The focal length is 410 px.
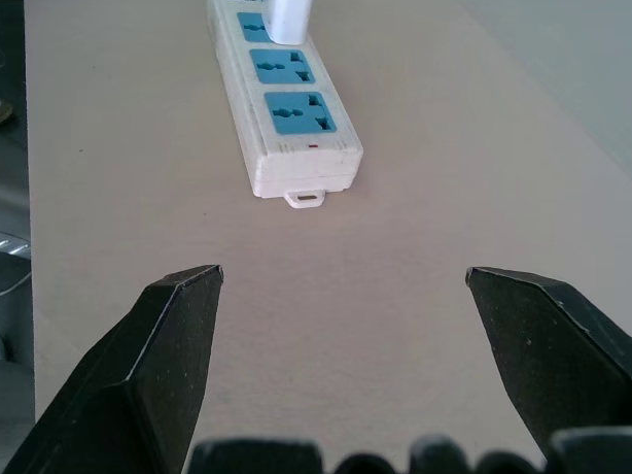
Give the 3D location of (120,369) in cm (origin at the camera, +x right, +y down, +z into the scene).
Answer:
(-2.9, 2.0, 6.0)

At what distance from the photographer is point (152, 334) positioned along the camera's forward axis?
65mm

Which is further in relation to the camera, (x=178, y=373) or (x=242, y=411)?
(x=242, y=411)

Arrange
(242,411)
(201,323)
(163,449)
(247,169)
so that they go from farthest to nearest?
1. (247,169)
2. (242,411)
3. (201,323)
4. (163,449)

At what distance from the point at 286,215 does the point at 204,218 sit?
0.152 ft

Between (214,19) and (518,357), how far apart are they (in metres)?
0.29

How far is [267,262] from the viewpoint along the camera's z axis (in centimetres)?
21.7

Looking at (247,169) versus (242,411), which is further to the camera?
(247,169)

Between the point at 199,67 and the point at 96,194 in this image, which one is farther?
the point at 199,67

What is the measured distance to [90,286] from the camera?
185mm

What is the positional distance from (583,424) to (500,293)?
0.03m

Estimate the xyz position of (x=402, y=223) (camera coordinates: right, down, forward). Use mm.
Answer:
(54, -9, 254)

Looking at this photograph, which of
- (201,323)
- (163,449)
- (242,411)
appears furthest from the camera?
(242,411)

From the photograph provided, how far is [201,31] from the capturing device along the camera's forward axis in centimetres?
31.0

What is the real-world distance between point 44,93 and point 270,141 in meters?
0.15

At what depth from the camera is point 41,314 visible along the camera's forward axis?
0.572 feet

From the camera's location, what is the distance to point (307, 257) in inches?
8.89

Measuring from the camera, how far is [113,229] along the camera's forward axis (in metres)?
0.20

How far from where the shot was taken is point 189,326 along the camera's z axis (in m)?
0.08

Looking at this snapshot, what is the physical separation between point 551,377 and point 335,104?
198mm

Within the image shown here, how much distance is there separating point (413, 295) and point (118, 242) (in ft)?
0.52

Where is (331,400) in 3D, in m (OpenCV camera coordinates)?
(0.007, 0.074, 0.184)

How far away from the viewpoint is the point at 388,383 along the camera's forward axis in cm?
19.5
